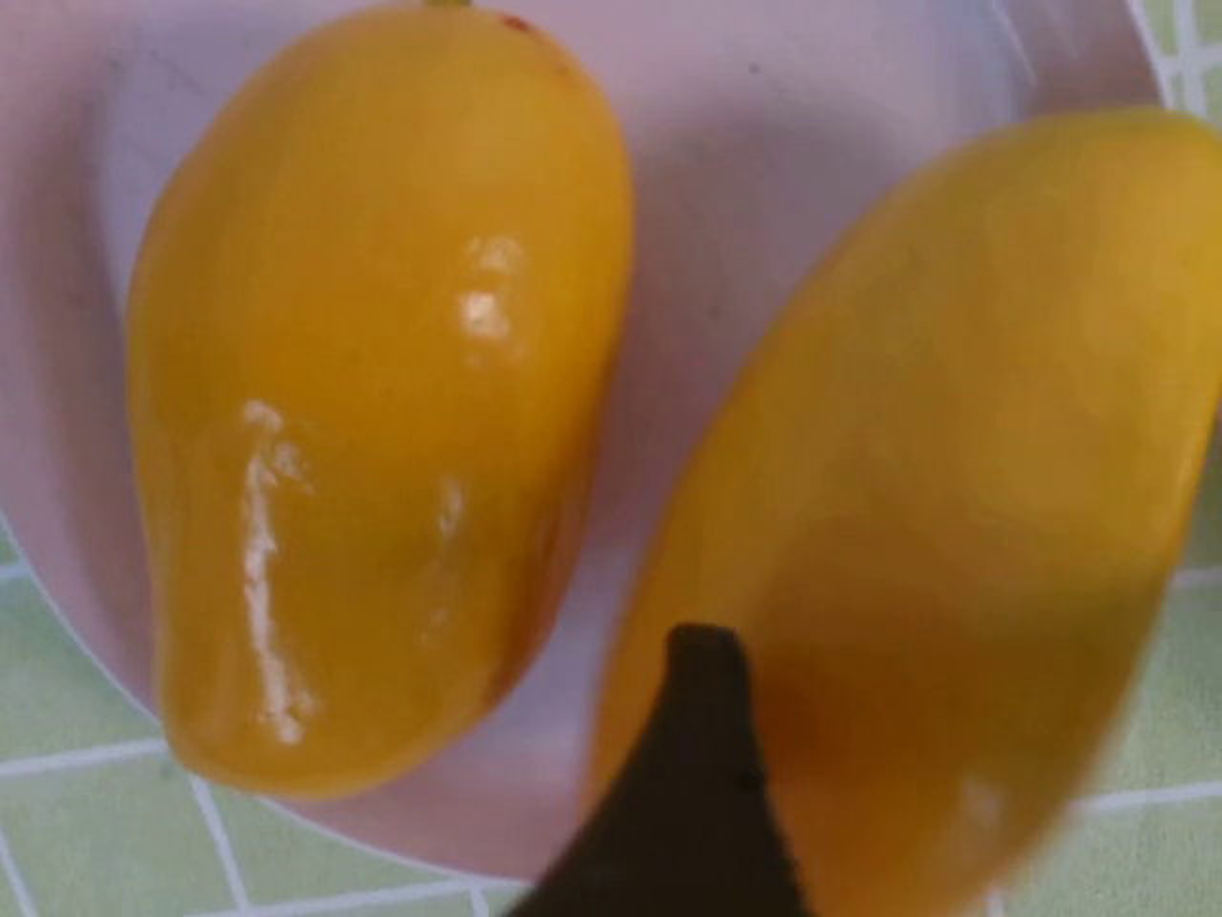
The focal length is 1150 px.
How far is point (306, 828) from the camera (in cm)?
23.1
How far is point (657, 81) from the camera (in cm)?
18.0
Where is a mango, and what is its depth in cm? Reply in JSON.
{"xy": [379, 291], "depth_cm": 14.2}
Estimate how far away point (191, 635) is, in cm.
16.2
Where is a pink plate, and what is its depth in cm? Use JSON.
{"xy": [774, 113], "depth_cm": 17.9}
